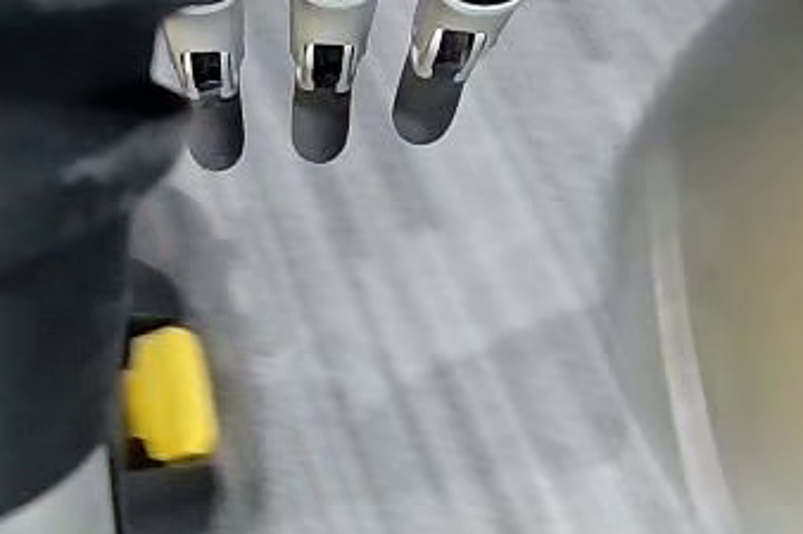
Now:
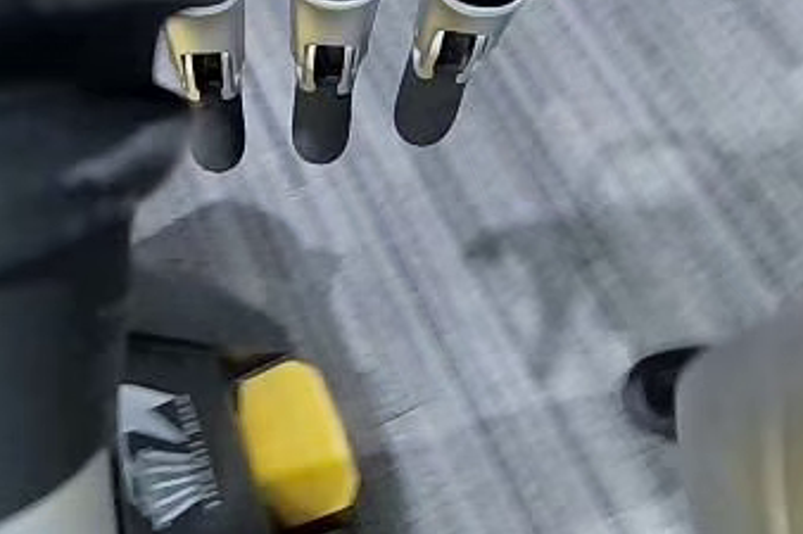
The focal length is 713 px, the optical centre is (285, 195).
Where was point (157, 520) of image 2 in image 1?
out of view
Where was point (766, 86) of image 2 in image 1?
[571, 78]
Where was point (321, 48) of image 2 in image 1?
on the gripper
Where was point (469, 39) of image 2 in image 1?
on the gripper
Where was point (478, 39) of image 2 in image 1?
on the gripper
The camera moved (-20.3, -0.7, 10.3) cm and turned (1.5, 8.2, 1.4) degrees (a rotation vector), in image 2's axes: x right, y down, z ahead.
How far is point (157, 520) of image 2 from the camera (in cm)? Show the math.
Match in image 1: out of view, so can't triangulate
Depth ≈ 34.3 cm
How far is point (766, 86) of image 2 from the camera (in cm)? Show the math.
Match in image 1: (571, 78)
Lens distortion: small
Corrected for the turn = (571, 78) rotated by (-1.5, -8.2, -1.4) degrees = (455, 96)
Shift in x = 455 - 766 = -311 px
Pixels from centre = 455 - 285 = 170 px
Depth = (focal length × move right - pixels from centre × move ahead) / shift = (713 × (-20.3) - 170 × 10.3) / (-311) = (-14473.9 - 1751) / (-311) = -16224.9 / (-311) = 52.2 cm
